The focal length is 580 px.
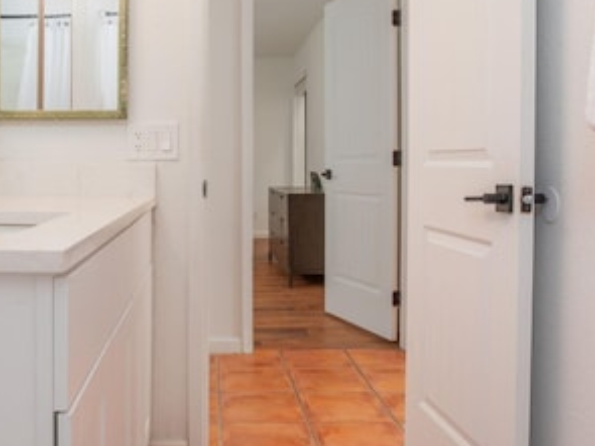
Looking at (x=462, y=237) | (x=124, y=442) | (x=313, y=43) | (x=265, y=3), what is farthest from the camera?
(x=313, y=43)

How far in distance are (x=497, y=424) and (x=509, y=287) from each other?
34cm

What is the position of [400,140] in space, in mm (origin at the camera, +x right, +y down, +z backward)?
(558, -482, -3396)

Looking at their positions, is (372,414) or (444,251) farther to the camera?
(372,414)

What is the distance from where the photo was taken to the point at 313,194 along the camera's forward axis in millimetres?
5003

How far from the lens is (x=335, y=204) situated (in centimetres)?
395

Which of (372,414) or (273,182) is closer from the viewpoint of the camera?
(372,414)

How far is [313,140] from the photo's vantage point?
6.08 meters

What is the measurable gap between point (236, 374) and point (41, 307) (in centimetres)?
220

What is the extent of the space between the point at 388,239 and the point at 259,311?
3.58ft

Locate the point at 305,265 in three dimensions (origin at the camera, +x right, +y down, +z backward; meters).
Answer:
(0.03, 0.33, -5.05)

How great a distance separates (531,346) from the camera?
153cm

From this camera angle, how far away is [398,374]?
3.00 m

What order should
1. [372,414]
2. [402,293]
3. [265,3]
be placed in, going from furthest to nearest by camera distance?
[265,3]
[402,293]
[372,414]

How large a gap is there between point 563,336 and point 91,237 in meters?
1.09

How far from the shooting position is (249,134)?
307cm

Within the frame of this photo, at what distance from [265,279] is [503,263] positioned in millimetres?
3840

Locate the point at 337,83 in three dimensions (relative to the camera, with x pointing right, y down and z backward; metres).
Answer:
(0.25, -0.91, -3.78)

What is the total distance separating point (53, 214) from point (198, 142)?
66 centimetres

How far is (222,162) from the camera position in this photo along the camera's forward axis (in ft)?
10.2

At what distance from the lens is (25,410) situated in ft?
2.44

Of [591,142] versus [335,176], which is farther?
[335,176]

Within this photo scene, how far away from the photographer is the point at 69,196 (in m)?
1.81
